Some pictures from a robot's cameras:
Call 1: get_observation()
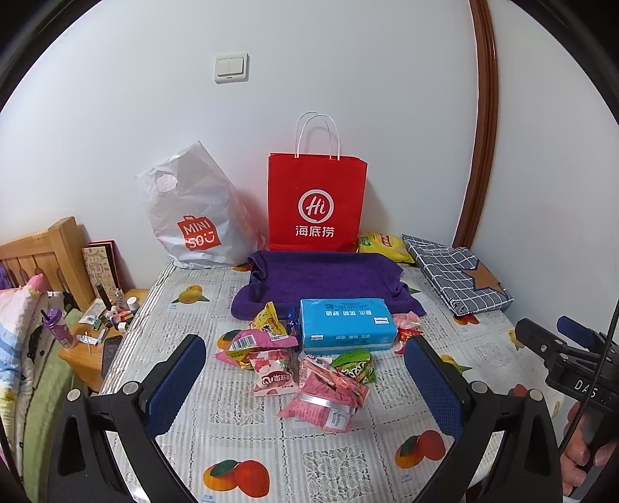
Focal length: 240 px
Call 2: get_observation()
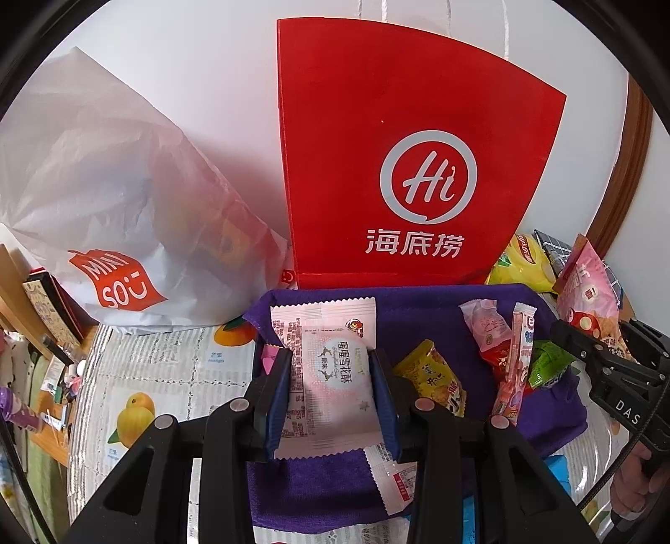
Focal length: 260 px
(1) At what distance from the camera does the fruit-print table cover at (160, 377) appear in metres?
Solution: Around 0.218 m
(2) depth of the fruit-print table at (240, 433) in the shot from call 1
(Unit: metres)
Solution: Around 0.251 m
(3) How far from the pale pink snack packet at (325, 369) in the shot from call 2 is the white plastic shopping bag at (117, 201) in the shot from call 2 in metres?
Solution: Around 0.163 m
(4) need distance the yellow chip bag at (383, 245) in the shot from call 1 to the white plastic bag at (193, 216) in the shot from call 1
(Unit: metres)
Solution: Around 0.510 m
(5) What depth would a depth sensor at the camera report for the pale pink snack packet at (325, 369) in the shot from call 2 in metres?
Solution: Around 0.109 m
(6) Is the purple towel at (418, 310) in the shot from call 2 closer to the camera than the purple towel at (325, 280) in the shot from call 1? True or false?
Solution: True
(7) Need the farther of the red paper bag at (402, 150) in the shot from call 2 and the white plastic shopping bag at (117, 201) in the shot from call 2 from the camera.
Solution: The red paper bag
